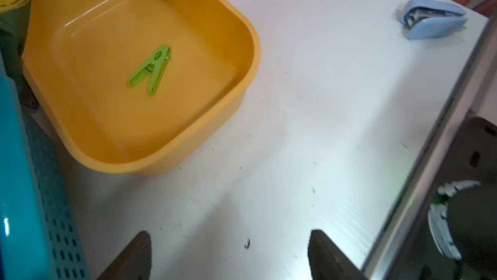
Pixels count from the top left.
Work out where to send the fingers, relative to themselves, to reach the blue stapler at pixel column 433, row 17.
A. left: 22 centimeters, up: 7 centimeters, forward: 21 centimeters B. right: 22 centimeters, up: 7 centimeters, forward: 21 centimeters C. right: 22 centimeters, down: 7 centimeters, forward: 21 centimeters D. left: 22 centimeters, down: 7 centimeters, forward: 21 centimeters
B.
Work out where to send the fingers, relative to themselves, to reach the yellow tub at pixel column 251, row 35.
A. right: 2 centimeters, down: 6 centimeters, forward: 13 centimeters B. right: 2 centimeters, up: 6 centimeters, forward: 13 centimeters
B.
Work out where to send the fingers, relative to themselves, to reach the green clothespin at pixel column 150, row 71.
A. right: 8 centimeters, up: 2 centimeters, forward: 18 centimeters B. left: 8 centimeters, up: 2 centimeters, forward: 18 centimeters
B.
